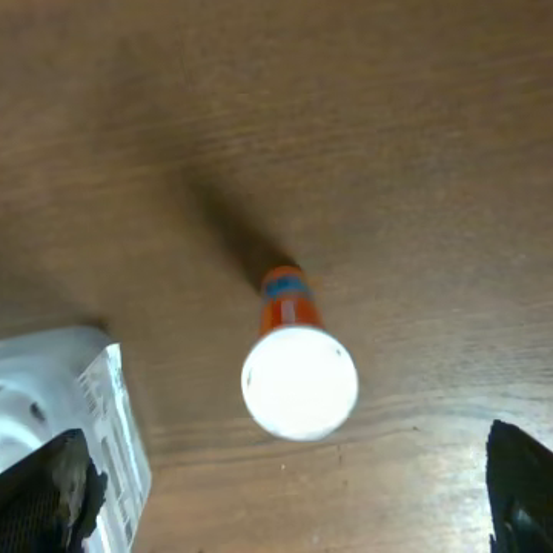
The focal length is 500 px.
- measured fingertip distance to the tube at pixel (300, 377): 0.053 m
